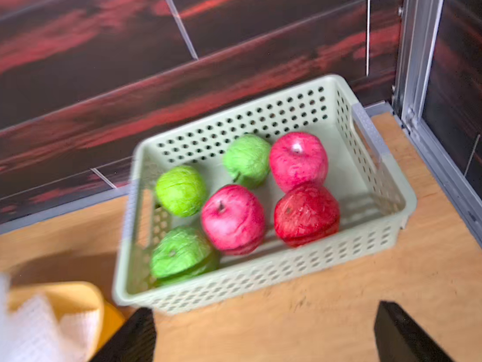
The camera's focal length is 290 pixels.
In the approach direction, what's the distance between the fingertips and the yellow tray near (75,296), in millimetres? 162 mm.
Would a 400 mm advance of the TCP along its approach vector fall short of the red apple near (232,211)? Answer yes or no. No.
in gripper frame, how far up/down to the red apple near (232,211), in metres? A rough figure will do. 0.11 m down.
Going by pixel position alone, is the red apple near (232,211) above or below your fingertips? Above.
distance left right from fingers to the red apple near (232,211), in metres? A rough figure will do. 0.03 m to the left.
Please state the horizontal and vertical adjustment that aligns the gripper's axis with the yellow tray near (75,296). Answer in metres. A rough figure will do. 0.21 m to the left / 0.19 m down.
